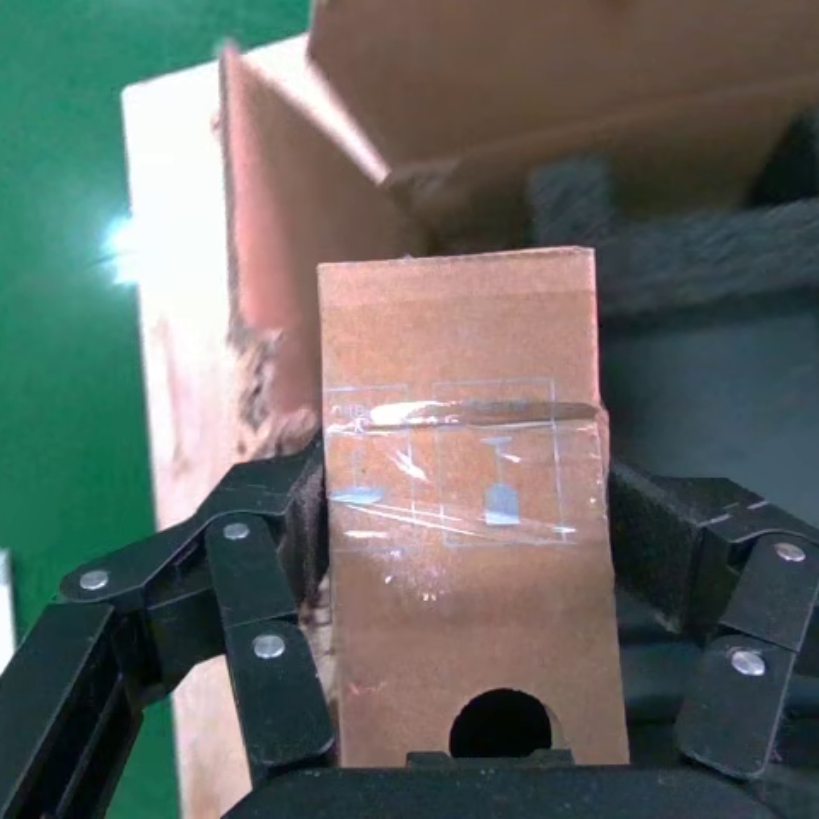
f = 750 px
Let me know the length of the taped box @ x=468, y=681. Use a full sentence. Lengthwise, the taped box @ x=468, y=681 comes in at around 3.3 inches.
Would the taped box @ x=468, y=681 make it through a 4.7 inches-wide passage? yes
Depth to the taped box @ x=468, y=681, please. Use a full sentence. By my estimate, the taped box @ x=468, y=681 is 5.4 inches from the camera.
